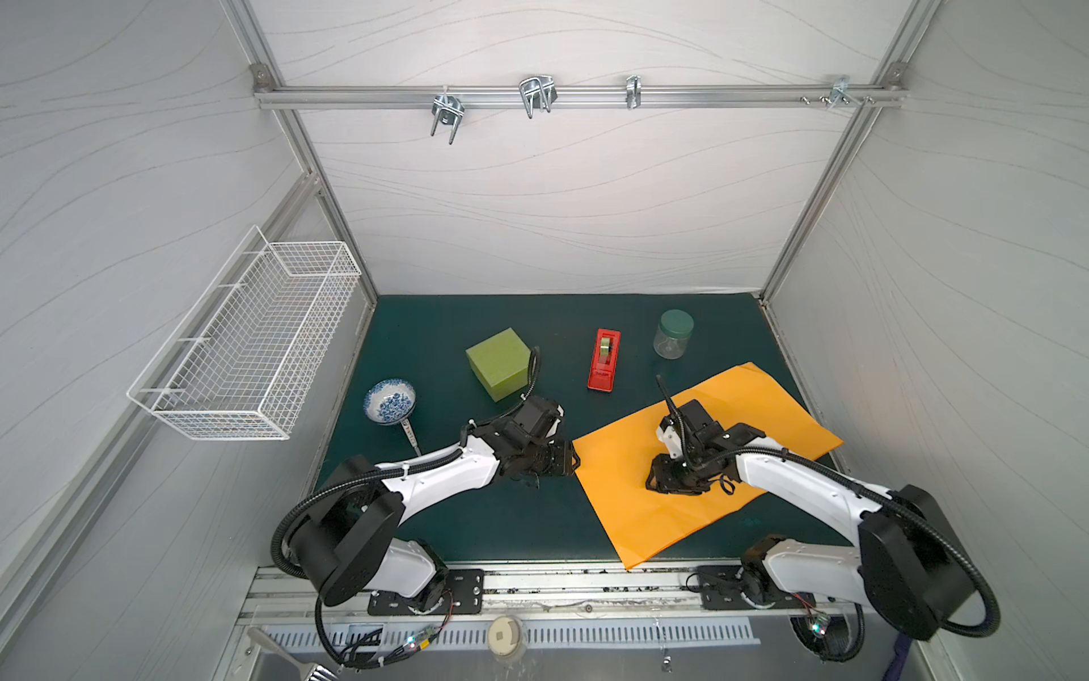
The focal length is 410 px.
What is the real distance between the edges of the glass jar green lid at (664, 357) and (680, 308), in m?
0.143
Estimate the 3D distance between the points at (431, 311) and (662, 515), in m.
0.824
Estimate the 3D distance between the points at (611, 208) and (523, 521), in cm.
74.9
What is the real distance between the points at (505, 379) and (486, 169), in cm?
49.2
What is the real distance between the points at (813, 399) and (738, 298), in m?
0.357
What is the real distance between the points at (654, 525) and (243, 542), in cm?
75.8
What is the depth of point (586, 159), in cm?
95.5
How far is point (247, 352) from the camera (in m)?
0.706
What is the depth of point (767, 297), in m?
1.273
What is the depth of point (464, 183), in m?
0.998
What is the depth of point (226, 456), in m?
0.700
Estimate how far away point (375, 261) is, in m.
1.179
